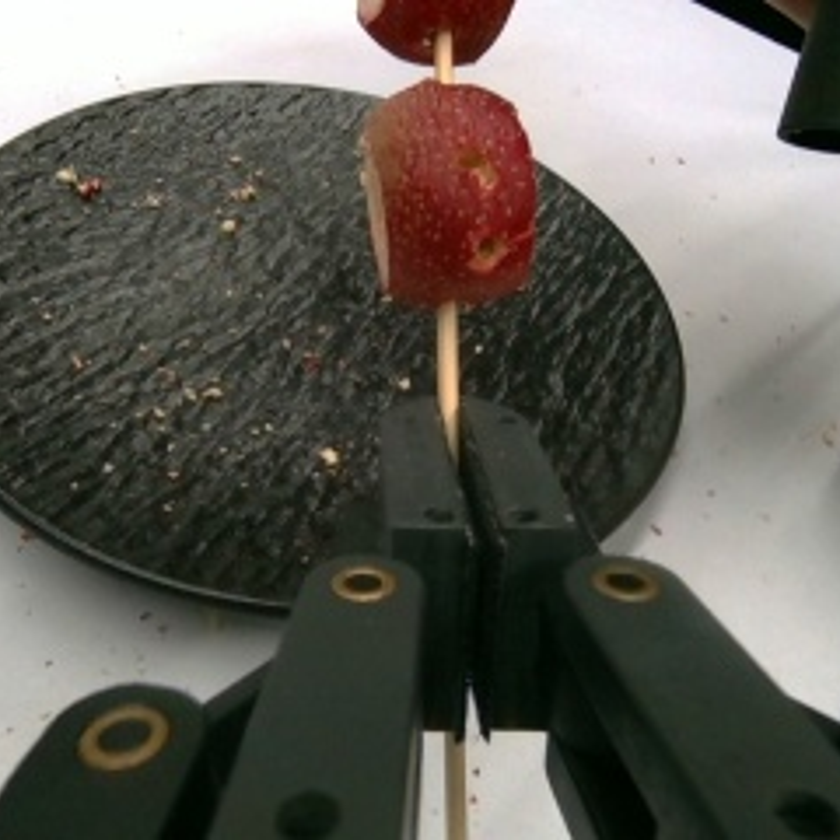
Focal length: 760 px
The round black textured plate seen at (162, 358) stays put; to reach it, must the small fruit seen at (446, 152) move farther from the camera or closer to it?
Answer:
farther
Does the small fruit seen at (446, 152) span less than 4 centimetres in width? Answer yes or no.
Answer:
yes
The small fruit seen at (446, 152) doesn't move. Which way, right or left, does the round black textured plate seen at (162, 358) need to travel in the image to reach it?
Answer:
right
in the picture, is the round black textured plate seen at (162, 358) down or up relative to the small fruit seen at (446, 152)?
Answer:
down
